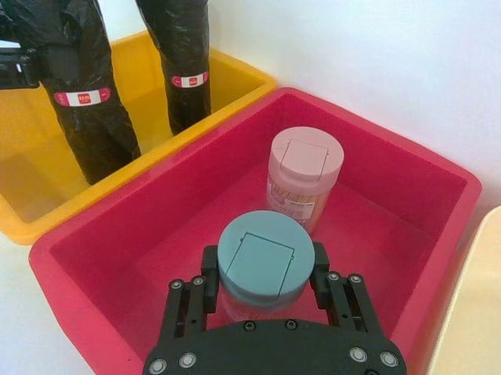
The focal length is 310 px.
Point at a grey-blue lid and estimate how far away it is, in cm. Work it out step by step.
Location: (265, 262)
Edges: (220, 237), (307, 281)
Size in pixels = √((307 − 220)² + (281 − 237)²) = 97 px
Real size ≈ 4.7 cm
Distance = focal length × real size / size in pixels = 310 × 4.7 / 97 = 15.0 cm
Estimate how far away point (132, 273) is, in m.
0.227
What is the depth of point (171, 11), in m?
0.222
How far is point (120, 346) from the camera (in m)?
0.134
